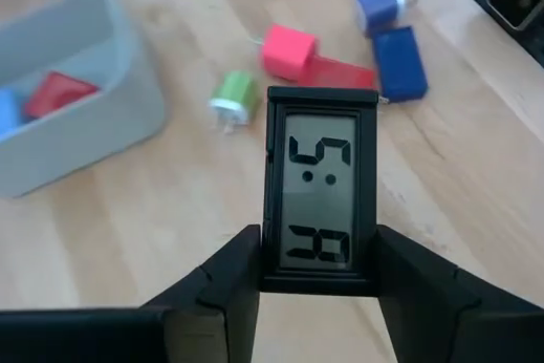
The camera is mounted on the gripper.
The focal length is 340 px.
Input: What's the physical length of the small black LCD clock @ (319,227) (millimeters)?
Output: Roughly 59 millimeters at its longest.
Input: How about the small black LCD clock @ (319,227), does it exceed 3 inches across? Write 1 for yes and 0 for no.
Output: 0
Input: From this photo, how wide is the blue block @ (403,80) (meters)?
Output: Maybe 0.034 meters.
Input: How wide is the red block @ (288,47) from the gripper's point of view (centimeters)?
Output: Looks like 3.9 centimeters.
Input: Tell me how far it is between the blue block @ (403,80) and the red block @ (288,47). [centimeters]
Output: Close to 9.4 centimeters.
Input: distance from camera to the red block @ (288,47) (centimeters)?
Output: Somewhere near 27.2 centimeters.
